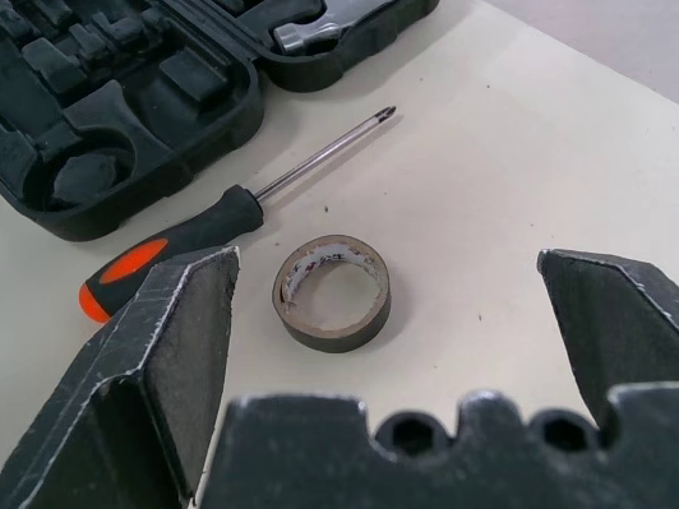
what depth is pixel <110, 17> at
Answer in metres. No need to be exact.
0.33
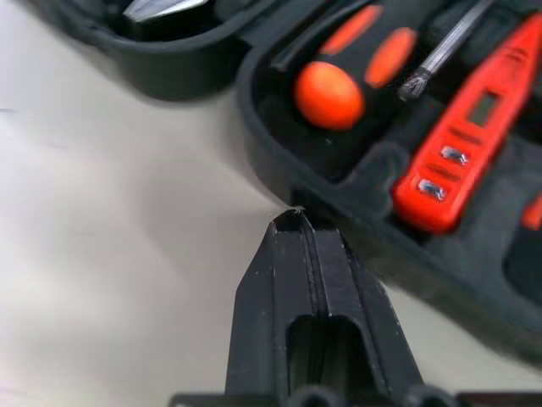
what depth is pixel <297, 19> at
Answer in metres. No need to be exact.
0.11
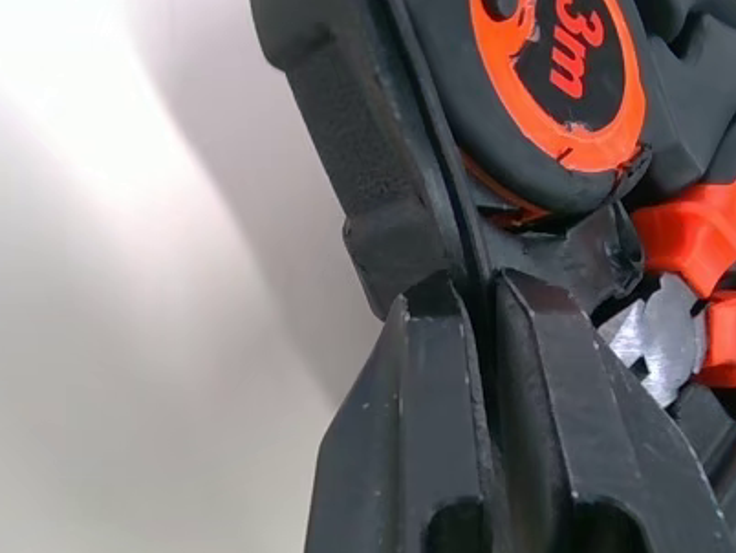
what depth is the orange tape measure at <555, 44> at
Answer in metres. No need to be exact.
0.11
